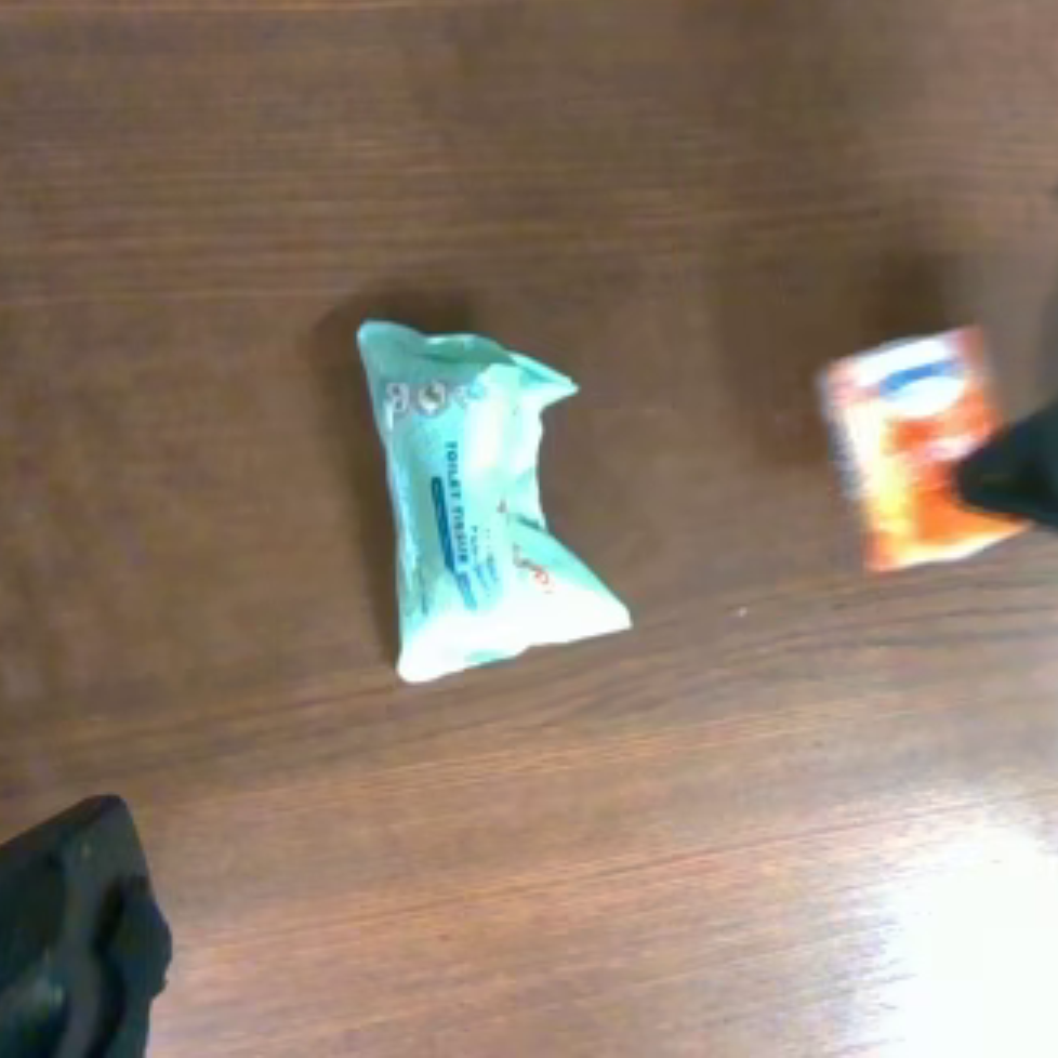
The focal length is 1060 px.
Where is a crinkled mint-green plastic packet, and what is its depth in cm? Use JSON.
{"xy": [501, 592], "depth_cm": 35.5}
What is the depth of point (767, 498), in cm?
41.9
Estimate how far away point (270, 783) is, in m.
0.382
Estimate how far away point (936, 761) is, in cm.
43.7
